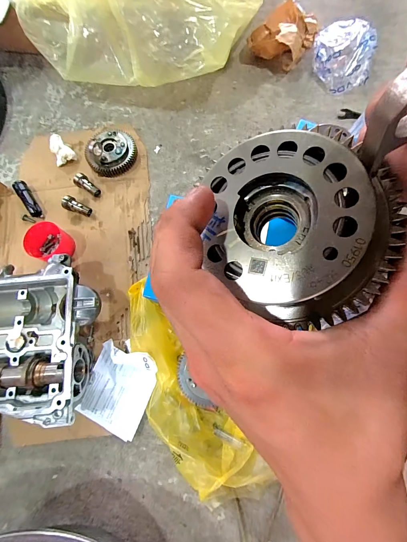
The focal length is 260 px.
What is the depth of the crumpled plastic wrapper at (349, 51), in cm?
54.5
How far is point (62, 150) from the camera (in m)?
0.503
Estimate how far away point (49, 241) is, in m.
0.430
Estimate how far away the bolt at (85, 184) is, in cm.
49.9
